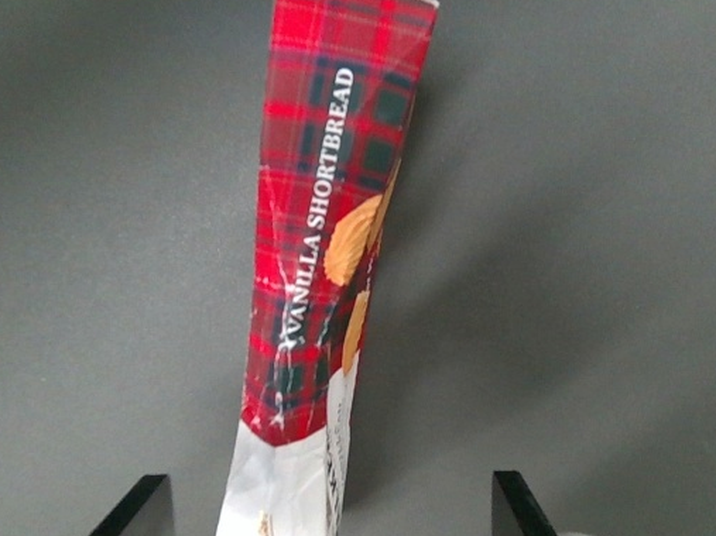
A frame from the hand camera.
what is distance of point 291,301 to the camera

It's roughly 14.3 cm from the lens.

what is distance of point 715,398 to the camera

It's roughly 26.5 cm from the lens.

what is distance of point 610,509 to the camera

It's roughly 27.2 cm from the lens.

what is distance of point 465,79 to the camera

It's roughly 24.1 cm from the lens.

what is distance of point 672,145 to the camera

It's roughly 24.7 cm from the lens.

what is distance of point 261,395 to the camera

It's roughly 14.9 cm from the lens.

